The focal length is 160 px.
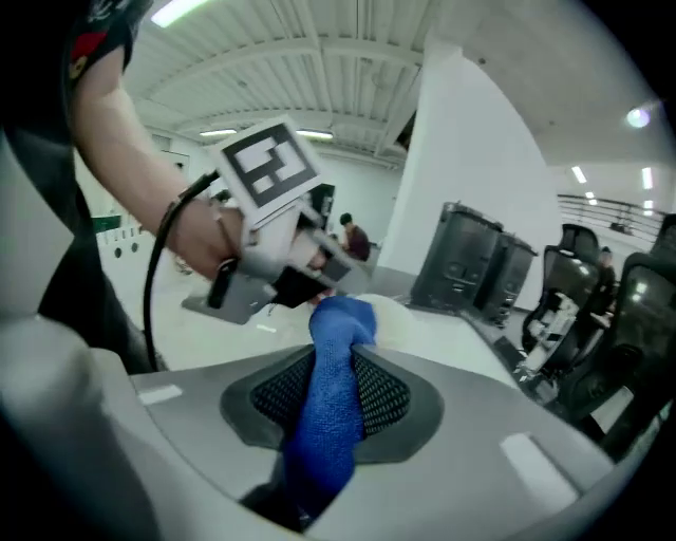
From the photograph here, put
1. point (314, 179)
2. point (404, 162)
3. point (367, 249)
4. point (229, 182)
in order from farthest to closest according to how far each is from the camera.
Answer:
point (404, 162) > point (367, 249) > point (314, 179) > point (229, 182)

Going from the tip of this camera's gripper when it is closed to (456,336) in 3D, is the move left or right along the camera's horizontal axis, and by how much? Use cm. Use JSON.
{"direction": "right", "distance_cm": 29.4}

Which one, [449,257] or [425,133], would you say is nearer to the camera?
[425,133]

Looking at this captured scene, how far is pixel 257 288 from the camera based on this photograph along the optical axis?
0.409ft

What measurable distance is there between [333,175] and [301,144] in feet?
13.689

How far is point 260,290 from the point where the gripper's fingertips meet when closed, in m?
0.071

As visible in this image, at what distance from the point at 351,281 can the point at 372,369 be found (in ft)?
0.311

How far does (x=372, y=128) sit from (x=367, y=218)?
6.705ft

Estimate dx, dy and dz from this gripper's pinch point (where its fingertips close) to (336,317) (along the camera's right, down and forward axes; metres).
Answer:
(0.006, -0.018, 0.004)

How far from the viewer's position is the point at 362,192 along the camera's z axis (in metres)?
3.728

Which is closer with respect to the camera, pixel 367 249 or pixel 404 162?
pixel 367 249

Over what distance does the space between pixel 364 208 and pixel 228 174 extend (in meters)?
4.099

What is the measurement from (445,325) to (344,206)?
389.0 cm

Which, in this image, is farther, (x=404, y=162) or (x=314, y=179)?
(x=404, y=162)

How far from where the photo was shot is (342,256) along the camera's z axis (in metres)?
0.146

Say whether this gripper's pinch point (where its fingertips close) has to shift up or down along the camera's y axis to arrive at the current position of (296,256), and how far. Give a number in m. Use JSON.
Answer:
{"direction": "up", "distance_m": 0.063}

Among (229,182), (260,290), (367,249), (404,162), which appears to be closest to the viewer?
(229,182)

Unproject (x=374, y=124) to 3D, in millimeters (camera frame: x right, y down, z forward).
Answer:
(649, -2587, 2243)

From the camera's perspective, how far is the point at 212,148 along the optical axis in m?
0.069

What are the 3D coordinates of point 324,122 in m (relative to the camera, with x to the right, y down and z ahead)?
(-0.250, -2.727, 2.346)

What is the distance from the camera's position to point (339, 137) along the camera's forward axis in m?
3.067

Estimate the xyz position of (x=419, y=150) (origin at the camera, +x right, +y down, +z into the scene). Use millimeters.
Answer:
(470, -679, 736)

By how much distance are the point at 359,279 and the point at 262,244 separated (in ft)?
0.338

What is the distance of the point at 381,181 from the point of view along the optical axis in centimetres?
361.9

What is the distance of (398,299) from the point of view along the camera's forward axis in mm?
391

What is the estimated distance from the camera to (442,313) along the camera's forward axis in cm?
38.6

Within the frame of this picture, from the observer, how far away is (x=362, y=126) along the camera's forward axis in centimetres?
227.7
